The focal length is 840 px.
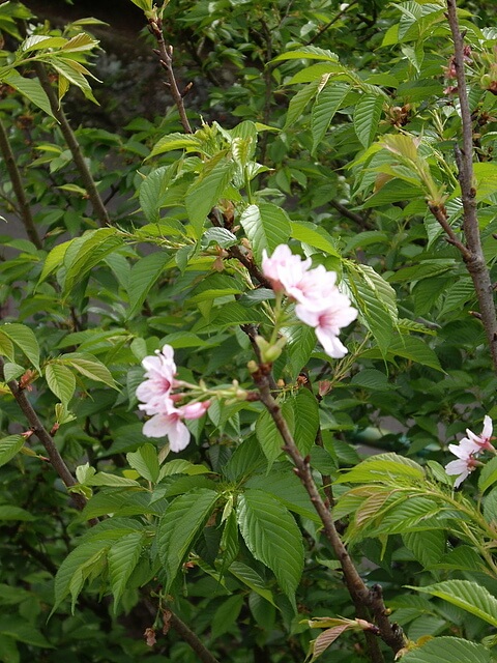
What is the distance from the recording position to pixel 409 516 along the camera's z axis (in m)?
0.88

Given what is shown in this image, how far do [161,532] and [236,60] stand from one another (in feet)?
6.74

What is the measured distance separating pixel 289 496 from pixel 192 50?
7.40ft

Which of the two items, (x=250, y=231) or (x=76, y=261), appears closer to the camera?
(x=250, y=231)

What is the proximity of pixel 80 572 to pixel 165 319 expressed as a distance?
92cm

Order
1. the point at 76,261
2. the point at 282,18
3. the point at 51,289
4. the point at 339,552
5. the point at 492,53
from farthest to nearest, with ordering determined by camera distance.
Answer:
the point at 282,18 → the point at 51,289 → the point at 492,53 → the point at 76,261 → the point at 339,552

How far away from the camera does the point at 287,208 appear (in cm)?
325

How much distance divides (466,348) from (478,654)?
41.1 inches

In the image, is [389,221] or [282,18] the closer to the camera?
[389,221]

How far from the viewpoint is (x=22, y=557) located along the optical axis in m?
2.38

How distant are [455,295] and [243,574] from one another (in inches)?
20.4

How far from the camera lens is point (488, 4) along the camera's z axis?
9.29ft

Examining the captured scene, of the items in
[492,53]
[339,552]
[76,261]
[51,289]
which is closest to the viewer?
[339,552]

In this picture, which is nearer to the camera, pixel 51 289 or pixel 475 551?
pixel 475 551

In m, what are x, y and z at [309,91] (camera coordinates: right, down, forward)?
(0.09, -0.36, 1.28)

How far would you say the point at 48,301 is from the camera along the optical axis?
2.00 meters

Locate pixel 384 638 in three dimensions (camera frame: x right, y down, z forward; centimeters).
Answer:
(14, 31, 86)

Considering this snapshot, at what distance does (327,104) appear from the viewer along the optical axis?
1.29 meters

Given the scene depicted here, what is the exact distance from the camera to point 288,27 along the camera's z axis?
2432 millimetres

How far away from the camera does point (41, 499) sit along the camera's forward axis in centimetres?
238

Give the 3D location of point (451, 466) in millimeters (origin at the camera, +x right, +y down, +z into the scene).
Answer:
(242, 161, 1001)

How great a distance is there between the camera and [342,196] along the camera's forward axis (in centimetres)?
251

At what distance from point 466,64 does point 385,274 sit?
54 cm
